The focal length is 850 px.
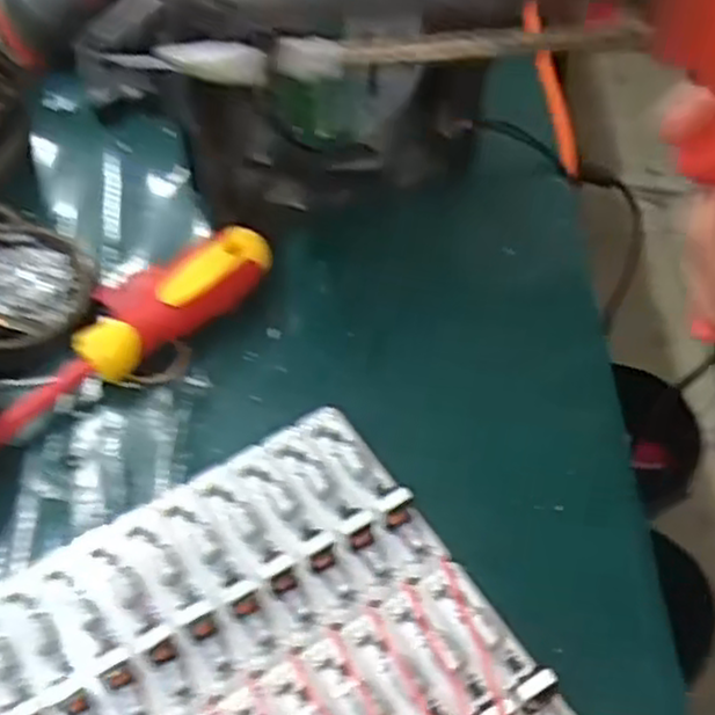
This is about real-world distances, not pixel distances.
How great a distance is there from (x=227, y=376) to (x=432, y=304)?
0.089 m

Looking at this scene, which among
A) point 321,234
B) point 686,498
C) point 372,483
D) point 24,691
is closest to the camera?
point 24,691

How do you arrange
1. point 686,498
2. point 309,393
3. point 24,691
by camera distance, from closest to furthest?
point 24,691 < point 309,393 < point 686,498

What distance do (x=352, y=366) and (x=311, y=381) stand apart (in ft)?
0.059

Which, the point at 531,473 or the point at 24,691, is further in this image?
the point at 531,473

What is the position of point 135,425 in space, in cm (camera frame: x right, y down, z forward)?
(-8.4, 2.7, 31.7)

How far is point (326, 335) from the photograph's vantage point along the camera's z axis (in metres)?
0.346

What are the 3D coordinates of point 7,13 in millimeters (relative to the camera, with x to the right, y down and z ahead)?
(-114, -107, 303)

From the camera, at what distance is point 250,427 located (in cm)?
31.7

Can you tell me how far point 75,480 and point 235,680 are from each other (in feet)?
0.322

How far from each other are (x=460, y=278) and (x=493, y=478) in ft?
0.310

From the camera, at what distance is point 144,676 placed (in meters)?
0.249

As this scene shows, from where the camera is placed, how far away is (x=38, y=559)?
276 millimetres

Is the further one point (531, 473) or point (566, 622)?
point (531, 473)

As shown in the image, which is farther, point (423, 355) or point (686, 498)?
point (686, 498)

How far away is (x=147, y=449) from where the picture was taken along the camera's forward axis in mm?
310

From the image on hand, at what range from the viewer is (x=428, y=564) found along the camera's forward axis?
27.8 centimetres

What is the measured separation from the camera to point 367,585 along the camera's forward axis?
10.75 inches

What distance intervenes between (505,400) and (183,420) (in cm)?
12.1

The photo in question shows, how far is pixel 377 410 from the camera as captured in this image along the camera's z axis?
32.4 centimetres

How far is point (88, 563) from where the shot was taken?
0.906ft

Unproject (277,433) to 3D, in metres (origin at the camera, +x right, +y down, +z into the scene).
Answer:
(-0.030, 0.029, 0.311)

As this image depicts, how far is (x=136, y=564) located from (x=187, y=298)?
0.348 feet
